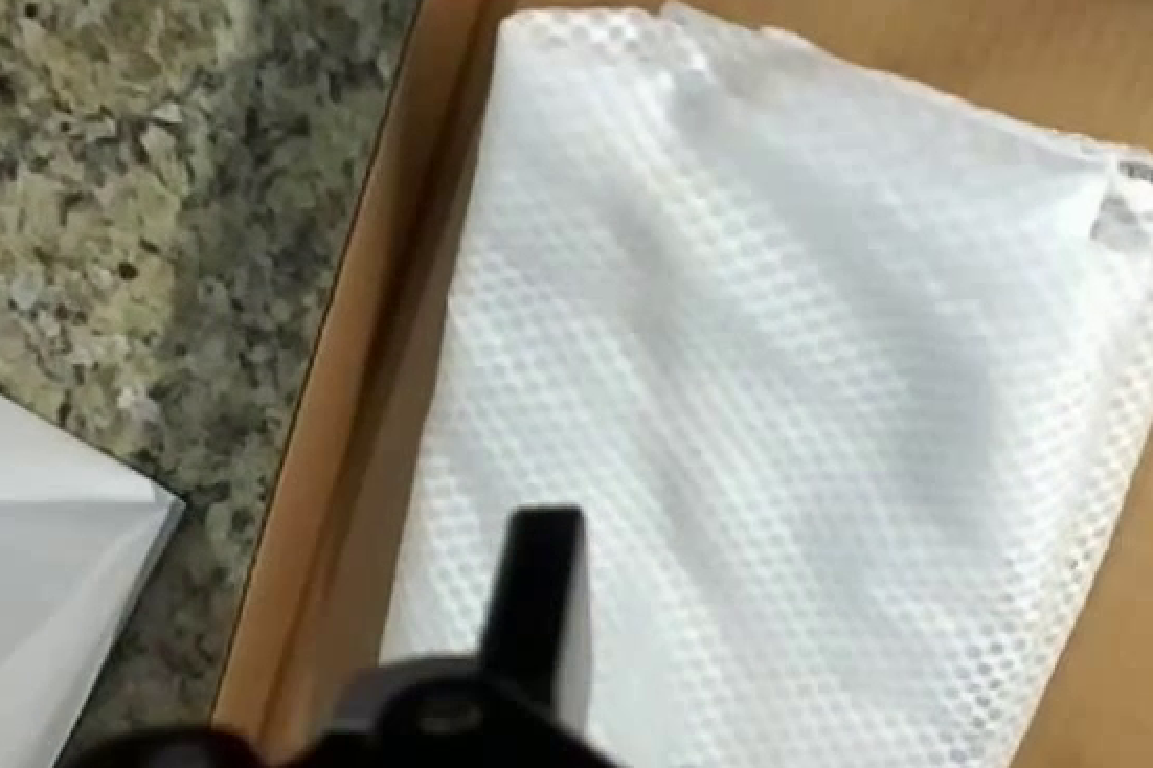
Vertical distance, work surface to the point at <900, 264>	7.2 cm
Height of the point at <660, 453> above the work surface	4.2 cm
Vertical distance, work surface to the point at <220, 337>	0.0 cm
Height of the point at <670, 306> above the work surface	5.2 cm
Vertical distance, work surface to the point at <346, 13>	0.0 cm
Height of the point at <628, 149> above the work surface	6.0 cm
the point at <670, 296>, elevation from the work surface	5.3 cm
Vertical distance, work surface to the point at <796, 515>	4.3 cm
